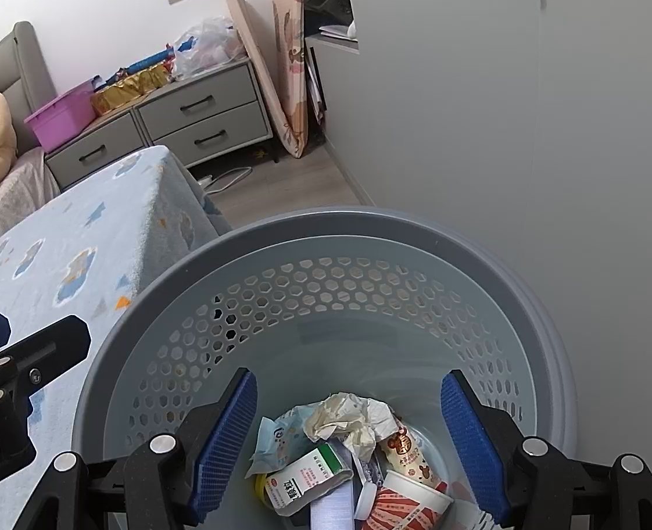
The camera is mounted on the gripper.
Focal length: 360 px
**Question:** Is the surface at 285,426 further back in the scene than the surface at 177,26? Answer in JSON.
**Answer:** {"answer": false}

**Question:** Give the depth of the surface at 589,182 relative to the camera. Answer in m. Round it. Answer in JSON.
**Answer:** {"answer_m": 0.21}

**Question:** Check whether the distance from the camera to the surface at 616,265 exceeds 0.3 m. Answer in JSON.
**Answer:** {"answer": false}

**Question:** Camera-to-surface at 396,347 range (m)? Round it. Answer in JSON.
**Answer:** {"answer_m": 0.29}

